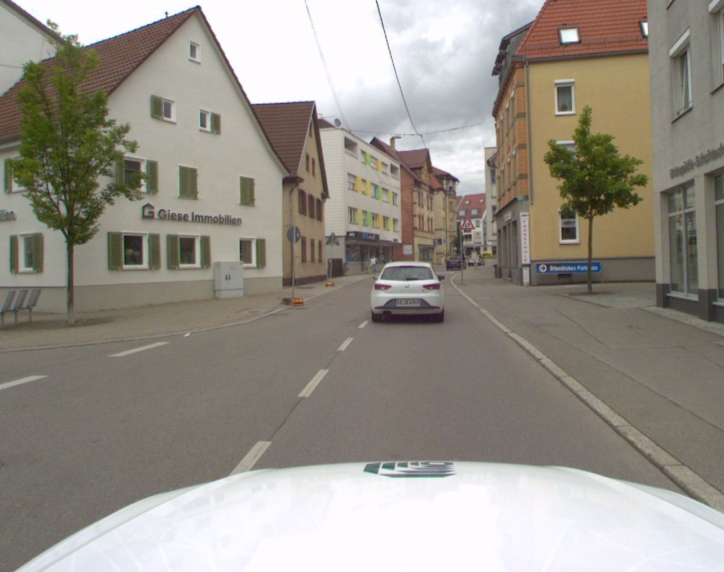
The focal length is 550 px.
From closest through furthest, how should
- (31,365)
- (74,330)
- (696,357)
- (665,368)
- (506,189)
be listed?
(665,368)
(696,357)
(31,365)
(74,330)
(506,189)

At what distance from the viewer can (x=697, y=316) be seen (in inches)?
444

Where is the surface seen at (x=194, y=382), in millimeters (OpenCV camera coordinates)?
(-2064, 1179, 7168)

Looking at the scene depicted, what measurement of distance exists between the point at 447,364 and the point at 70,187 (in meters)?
11.5

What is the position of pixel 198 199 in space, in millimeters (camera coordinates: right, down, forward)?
(-5983, -3237, 20747)

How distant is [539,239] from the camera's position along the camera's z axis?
26.0 meters

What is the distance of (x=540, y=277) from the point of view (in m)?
26.0

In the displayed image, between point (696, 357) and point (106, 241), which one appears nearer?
point (696, 357)

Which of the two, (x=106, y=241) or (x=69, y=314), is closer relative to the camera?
(x=69, y=314)

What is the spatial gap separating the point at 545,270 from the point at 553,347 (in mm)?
17801

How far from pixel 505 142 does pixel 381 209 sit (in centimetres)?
2724

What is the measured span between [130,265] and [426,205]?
6123cm

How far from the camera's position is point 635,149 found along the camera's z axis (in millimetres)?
24735

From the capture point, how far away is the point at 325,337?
35.4 ft

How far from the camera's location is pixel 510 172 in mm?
30189

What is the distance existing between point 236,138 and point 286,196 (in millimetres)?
7986

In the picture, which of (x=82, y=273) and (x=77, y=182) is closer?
(x=77, y=182)

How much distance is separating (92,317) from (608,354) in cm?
1370

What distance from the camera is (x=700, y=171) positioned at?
1058 cm

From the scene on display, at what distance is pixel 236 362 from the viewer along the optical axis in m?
8.41

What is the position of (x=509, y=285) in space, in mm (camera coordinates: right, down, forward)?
(7430, -61, 26743)

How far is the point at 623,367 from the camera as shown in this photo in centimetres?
689

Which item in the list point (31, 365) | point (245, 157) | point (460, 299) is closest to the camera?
point (31, 365)
